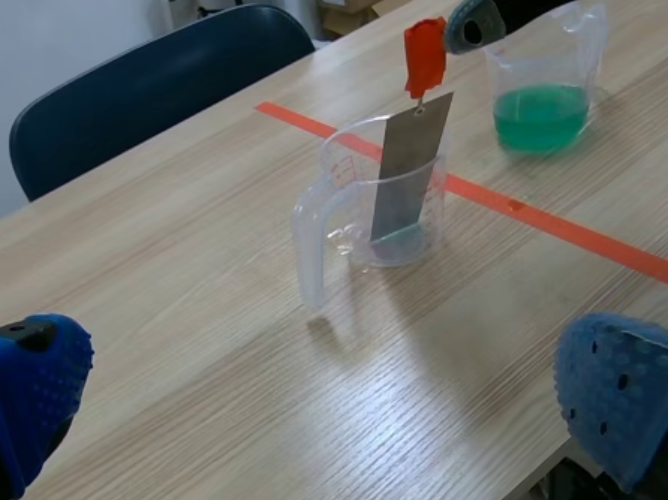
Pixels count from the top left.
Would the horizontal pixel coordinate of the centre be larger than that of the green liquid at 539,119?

no

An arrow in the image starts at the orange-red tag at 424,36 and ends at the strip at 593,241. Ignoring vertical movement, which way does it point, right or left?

right

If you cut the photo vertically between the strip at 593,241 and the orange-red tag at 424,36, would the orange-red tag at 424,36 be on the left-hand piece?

yes

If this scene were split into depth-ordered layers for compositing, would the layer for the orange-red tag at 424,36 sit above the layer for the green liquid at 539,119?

yes

